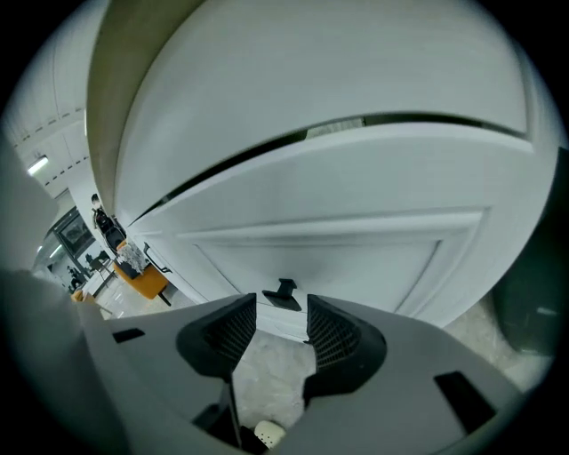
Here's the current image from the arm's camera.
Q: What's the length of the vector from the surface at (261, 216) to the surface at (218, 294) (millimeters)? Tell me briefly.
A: Going straight from the surface at (261, 216) to the surface at (218, 294) covers 253 millimeters.
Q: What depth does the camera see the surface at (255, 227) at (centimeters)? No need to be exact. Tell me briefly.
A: The surface at (255, 227) is at a depth of 9 centimeters.
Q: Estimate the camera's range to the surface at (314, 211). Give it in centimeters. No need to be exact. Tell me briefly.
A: The z-distance from the camera to the surface at (314, 211) is 7 centimeters.
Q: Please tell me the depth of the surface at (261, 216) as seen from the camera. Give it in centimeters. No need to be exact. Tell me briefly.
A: From the viewpoint of this photo, the surface at (261, 216) is 8 centimeters away.
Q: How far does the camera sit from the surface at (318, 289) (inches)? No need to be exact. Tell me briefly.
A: The camera sees the surface at (318, 289) at a depth of 4 inches.
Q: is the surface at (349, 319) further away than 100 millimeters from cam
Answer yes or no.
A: no
